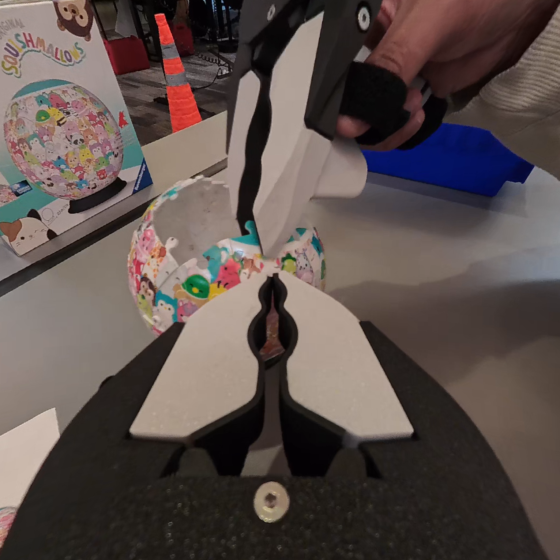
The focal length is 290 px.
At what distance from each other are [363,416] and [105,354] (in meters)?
0.241

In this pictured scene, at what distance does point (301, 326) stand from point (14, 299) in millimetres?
328

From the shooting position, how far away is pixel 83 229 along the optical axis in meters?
0.361

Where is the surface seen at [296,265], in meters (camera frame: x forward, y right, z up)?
(0.155, 0.008, 0.007)

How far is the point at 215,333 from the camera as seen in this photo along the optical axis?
0.292 feet

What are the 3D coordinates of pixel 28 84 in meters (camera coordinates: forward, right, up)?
(0.284, -0.236, 0.182)

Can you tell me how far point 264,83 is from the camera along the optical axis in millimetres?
146

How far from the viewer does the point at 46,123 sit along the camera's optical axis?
306 millimetres

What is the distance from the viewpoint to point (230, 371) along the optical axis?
0.076 metres

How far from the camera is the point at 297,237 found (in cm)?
16.0

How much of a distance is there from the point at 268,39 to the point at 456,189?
35.3 cm

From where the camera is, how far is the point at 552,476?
0.174m

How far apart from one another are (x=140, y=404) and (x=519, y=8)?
0.218 m

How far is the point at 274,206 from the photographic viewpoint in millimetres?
131

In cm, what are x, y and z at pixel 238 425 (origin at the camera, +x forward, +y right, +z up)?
(6.6, -1.0, -3.4)

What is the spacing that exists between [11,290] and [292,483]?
366 mm

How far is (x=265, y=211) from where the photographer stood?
0.133 metres

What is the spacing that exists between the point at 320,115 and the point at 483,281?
257 mm
